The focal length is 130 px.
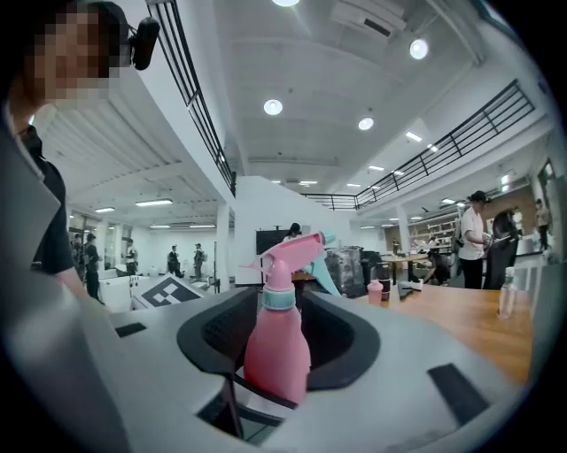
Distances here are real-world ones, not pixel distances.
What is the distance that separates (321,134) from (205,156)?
3607 millimetres

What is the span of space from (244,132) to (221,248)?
3442 mm

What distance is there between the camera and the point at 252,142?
390.6 centimetres

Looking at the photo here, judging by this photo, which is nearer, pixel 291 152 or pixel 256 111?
pixel 256 111

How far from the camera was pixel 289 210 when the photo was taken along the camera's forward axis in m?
3.76

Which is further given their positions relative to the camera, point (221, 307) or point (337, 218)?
point (337, 218)

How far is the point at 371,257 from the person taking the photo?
2.49 meters

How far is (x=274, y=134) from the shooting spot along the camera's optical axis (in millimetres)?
3670

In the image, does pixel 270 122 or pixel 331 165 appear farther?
pixel 331 165

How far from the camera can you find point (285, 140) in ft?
12.80

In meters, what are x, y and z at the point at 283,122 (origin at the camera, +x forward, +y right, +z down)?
(3.315, 0.079, -2.971)

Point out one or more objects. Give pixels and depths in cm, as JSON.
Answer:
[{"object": "pale teal collar", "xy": [277, 302], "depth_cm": 10.2}]

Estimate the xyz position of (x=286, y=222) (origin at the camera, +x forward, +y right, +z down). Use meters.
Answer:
(3.646, 0.171, -0.060)

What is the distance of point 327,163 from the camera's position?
4.89 m

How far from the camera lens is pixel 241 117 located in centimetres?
305.0

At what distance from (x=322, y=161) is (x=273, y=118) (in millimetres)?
2509

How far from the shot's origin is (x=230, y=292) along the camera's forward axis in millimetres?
83

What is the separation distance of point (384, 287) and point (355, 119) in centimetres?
457.7
